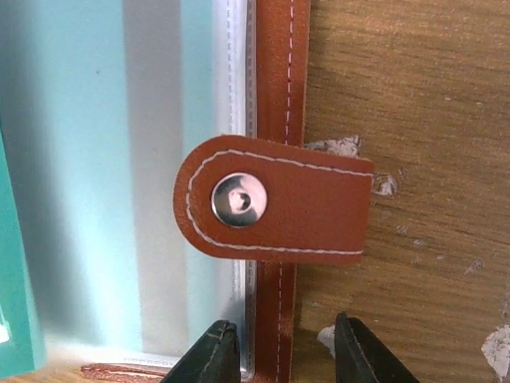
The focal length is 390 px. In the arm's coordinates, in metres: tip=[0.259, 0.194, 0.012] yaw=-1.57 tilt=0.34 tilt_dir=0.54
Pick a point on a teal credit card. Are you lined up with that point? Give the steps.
Teal credit card: at (3, 340)
Spot straight below the gripper: (287, 341)
Gap right in the image ≈ -0.061 m
Gap up in the image ≈ 0.005 m
Image right, in the arm's axes = (cos(yaw), sin(yaw)) = (cos(-1.57), sin(-1.57)) = (0.001, -1.000)
Image up, in the arm's axes = (-sin(yaw), cos(yaw)) = (1.000, 0.001)
Move = gap right × image right + gap up × image up = -0.061 × (0.001, -1.000) + 0.005 × (1.000, 0.001) = (0.005, 0.061) m
Target = tip + move = (0.259, 0.194) + (0.005, 0.061) = (0.264, 0.255) m
Distance to move = √(0.005² + 0.061²) = 0.061 m
Lined up (within 0.02 m)? 0.061 ≥ 0.02, so no
